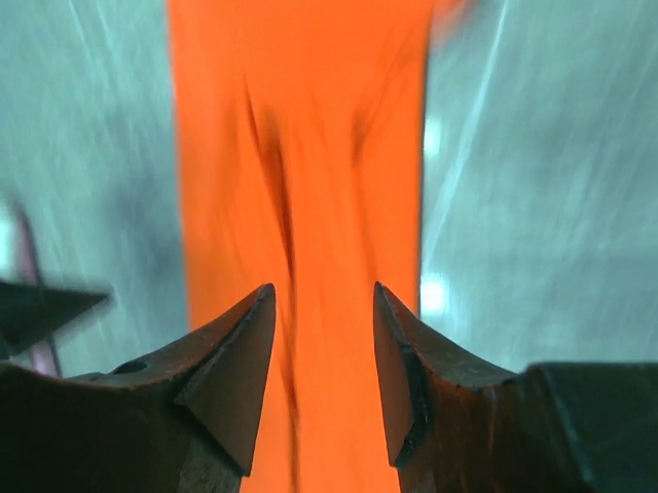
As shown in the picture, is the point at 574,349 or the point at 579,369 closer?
the point at 579,369

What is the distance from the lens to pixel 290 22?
10.88 inches

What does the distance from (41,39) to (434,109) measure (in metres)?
0.41

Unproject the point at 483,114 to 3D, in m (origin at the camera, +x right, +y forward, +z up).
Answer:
(0.089, 0.246, 0.079)

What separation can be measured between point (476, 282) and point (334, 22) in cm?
19.6

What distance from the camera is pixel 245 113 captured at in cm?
30.2

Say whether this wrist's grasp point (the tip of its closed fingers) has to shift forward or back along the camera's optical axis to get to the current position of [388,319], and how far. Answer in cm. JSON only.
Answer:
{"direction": "back", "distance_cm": 4.1}

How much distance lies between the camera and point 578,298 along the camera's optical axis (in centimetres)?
24.2

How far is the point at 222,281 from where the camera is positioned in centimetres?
35.5

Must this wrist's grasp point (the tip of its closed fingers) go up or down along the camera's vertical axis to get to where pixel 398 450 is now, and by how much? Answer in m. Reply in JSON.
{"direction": "down", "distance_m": 0.026}

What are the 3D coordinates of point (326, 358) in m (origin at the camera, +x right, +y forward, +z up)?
(-0.009, 0.325, -0.092)

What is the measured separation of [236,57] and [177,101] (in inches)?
3.14

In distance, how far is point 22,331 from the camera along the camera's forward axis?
0.919ft

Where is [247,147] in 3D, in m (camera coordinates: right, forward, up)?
(-0.069, 0.308, 0.074)

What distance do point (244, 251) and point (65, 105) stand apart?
261mm

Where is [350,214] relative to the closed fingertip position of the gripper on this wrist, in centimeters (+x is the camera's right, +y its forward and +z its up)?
(1.4, 14.0, 4.0)

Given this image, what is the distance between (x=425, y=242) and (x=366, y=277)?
0.05 metres

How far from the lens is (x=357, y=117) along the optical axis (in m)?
0.27

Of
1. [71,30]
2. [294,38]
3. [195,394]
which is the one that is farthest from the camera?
[71,30]

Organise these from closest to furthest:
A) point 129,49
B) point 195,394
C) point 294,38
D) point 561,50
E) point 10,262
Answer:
point 195,394 → point 561,50 → point 294,38 → point 129,49 → point 10,262

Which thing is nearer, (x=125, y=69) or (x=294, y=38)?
(x=294, y=38)

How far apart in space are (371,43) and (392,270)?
150mm

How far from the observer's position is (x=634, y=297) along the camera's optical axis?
0.23m

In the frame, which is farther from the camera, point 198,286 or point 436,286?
point 198,286

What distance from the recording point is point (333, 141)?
281 mm

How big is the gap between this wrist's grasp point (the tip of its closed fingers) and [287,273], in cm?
17.4

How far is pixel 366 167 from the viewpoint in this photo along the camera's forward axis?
277mm
